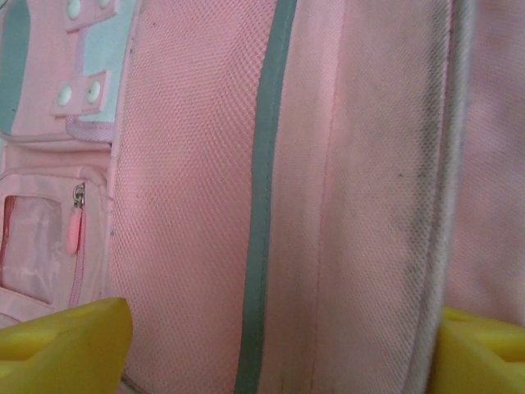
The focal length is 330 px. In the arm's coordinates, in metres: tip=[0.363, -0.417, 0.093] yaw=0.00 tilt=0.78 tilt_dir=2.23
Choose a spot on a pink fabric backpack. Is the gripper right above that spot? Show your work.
Pink fabric backpack: at (234, 166)
Where the gripper would land: (285, 309)
Error right in the picture: about -0.021 m
Error up in the picture: about 0.050 m
Picture right, in the arm's axes = (cos(yaw), sin(yaw)) = (cos(0.00), sin(0.00)) = (1.000, 0.000)
Picture up, in the arm's axes = (-sin(yaw), cos(yaw)) = (0.000, 1.000)
Move = error right * picture right + error up * picture up = -0.021 * (1.000, 0.000) + 0.050 * (0.000, 1.000) = (-0.021, 0.050) m
Goal = tip + move = (0.363, -0.417) + (-0.021, 0.050) = (0.342, -0.367) m
Length of the move = sqrt((-0.021)^2 + 0.050^2) = 0.054 m
Lined up (within 0.02 m)? 0.054 >= 0.02, so no
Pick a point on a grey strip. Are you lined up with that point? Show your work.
Grey strip: at (17, 20)
Where the gripper would land: (285, 309)
Error right in the picture: about -0.228 m
Error up in the picture: about 0.189 m
Picture right, in the arm's axes = (cos(yaw), sin(yaw)) = (cos(0.00), sin(0.00)) = (1.000, 0.000)
Picture up, in the arm's axes = (-sin(yaw), cos(yaw)) = (0.000, 1.000)
Move = error right * picture right + error up * picture up = -0.228 * (1.000, 0.000) + 0.189 * (0.000, 1.000) = (-0.228, 0.189) m
Goal = tip + move = (0.363, -0.417) + (-0.228, 0.189) = (0.135, -0.228) m
Length of the move = sqrt((-0.228)^2 + 0.189^2) = 0.296 m
Lined up (within 0.02 m)? 0.296 >= 0.02, so no
